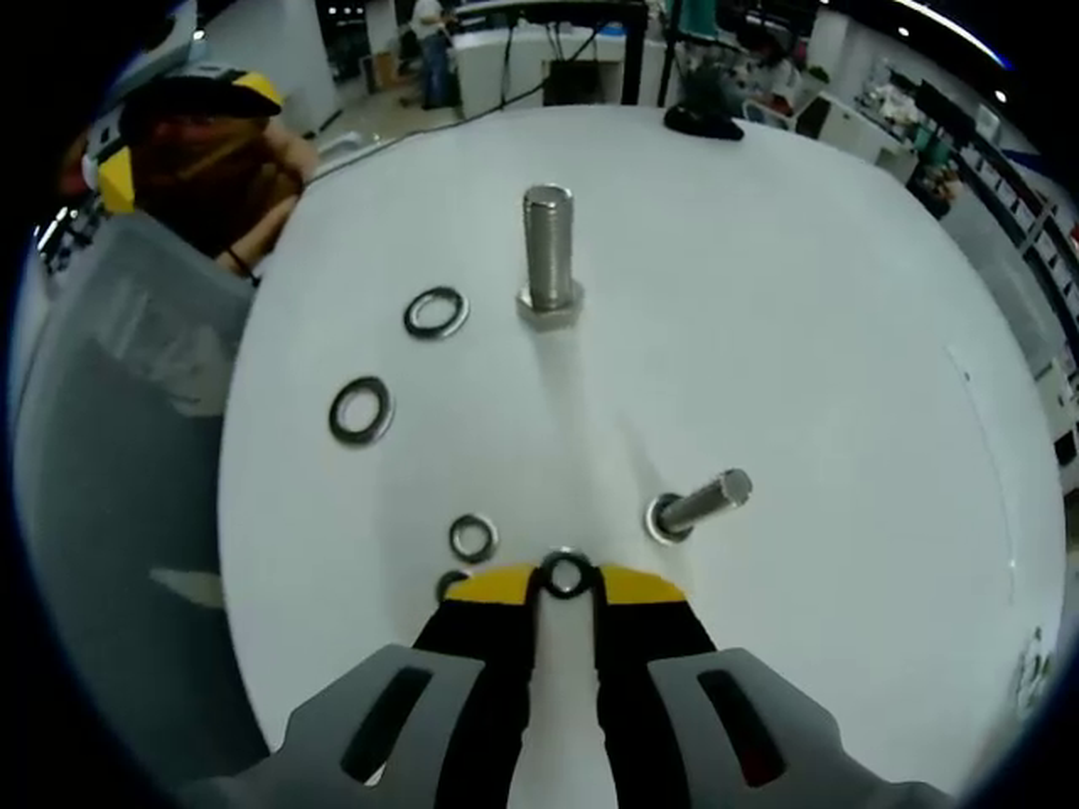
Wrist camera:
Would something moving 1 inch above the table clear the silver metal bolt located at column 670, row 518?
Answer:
nope
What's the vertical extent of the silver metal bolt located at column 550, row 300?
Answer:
2.6 inches
